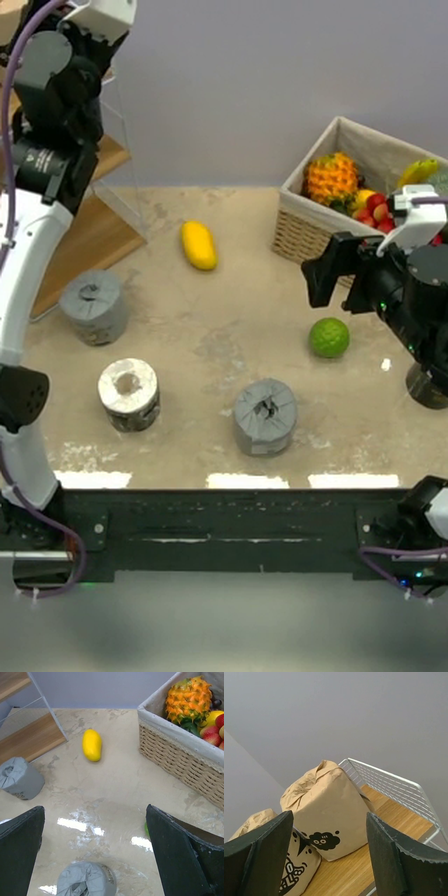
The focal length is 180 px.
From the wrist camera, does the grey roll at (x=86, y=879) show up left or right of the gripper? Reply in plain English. With respect to the fingers, the grey roll at (x=86, y=879) is located on the left.
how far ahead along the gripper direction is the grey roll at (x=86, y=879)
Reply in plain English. Counting only the direction the gripper points, the grey roll at (x=86, y=879) is ahead of the jaw tips by 0.8 centimeters.
